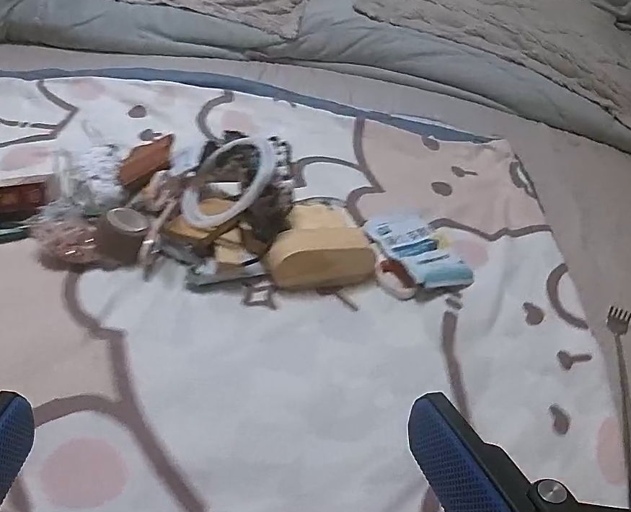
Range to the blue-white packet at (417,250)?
Roughly 369 millimeters.

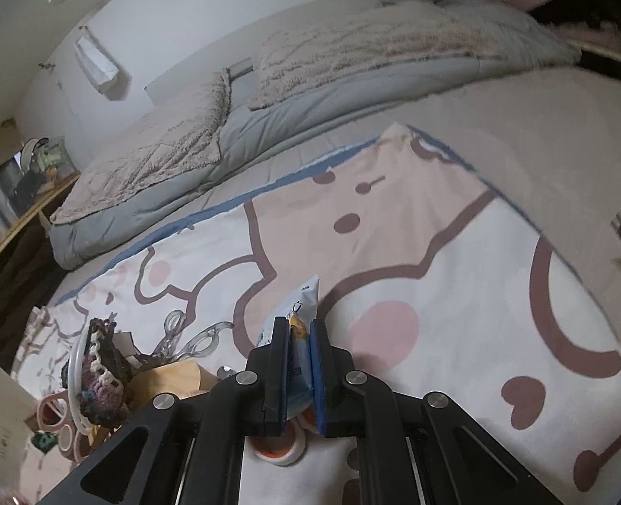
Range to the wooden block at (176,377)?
Roughly 148 millimeters.

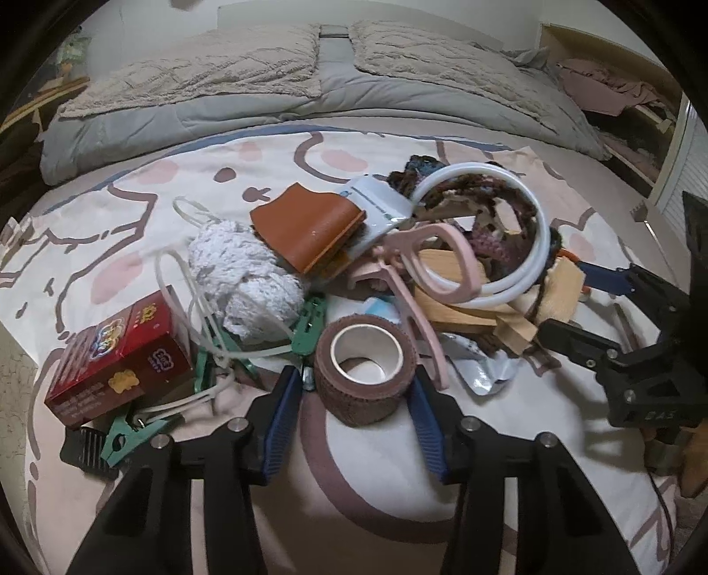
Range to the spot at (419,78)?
Roughly 492 millimeters.

